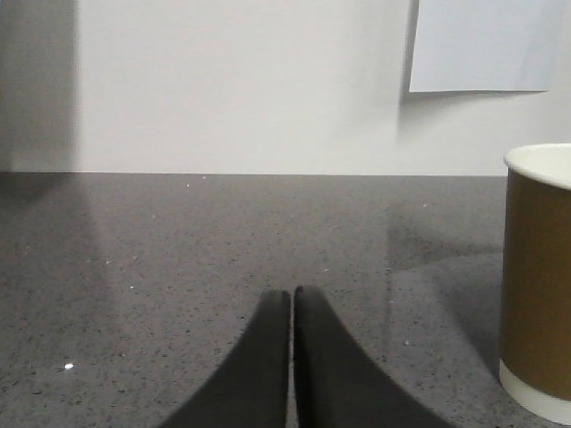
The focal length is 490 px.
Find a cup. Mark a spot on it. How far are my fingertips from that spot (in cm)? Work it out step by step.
Where the fingertips would meet: pixel (289, 321), depth ~ 12.0 cm
Cup: pixel (561, 277), depth ~ 23.1 cm
Ahead = object depth - fingertip depth = 23.1 - 12.0 = 11.1 cm
Right of the fingertips ~ 12.6 cm
Down from the fingertips ~ 0.6 cm
Straight-line distance = sqrt(ahead**2 + right**2 + down**2) = sqrt(11.1**2 + 12.6**2 + 0.6**2) = 16.8 cm
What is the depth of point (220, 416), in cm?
6.8
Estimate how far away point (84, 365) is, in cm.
30.5
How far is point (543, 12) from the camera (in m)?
0.59
